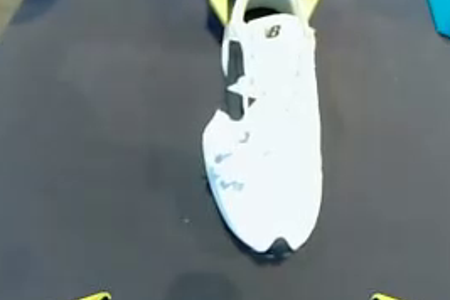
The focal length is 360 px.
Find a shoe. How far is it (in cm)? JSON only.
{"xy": [262, 140], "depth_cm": 29.6}
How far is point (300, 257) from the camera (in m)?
0.336
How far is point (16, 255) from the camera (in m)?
0.308
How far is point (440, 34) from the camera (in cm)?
46.4
